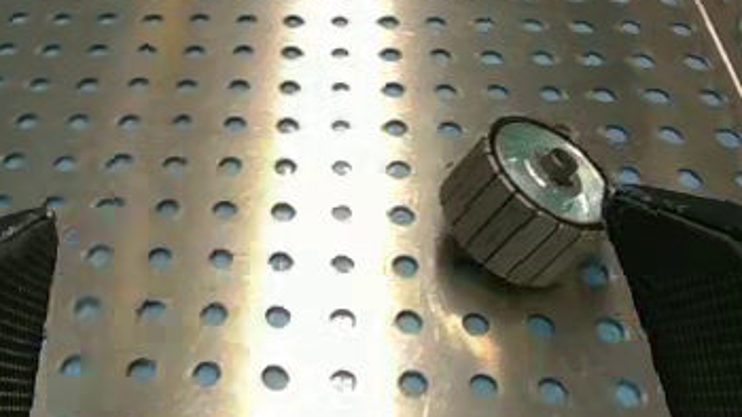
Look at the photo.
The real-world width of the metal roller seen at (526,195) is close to 32 mm.
